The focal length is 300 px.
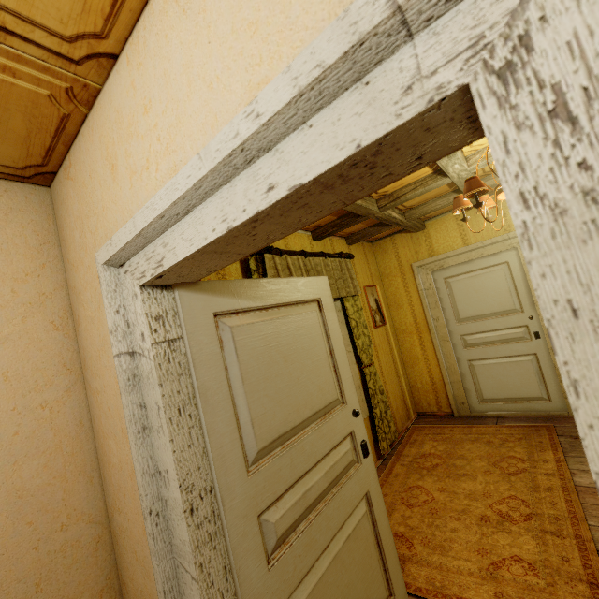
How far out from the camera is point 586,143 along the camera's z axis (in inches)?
14.3

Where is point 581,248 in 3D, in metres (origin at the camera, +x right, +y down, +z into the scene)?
(0.35, -0.06, 0.37)

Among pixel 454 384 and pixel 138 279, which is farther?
pixel 454 384

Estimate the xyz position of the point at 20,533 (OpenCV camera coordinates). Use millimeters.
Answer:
(-1205, 1007, 1292)

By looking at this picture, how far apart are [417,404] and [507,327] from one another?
1764mm

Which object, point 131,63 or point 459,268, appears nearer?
point 131,63

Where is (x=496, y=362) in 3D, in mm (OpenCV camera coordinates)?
(2711, 869, 4121)

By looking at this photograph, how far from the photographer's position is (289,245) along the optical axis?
3.27 metres

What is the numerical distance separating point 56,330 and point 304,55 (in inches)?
68.3

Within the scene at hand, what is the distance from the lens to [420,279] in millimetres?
4570

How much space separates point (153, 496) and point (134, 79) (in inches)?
58.3

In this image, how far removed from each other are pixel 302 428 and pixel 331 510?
1.47ft

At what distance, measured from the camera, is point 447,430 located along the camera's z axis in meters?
4.02

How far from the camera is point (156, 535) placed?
108cm

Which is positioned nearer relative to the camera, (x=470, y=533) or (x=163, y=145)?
(x=163, y=145)

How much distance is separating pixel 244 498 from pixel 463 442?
340 centimetres

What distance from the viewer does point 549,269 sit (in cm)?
39

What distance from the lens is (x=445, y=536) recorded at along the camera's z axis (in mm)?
2287

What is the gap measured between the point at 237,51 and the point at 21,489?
1.90m

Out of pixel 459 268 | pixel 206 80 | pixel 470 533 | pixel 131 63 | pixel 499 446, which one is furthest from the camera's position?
pixel 459 268

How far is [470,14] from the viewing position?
16.6 inches

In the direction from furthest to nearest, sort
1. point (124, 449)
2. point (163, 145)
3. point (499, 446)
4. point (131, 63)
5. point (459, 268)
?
point (459, 268) → point (499, 446) → point (124, 449) → point (131, 63) → point (163, 145)

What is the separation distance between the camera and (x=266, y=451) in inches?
52.6
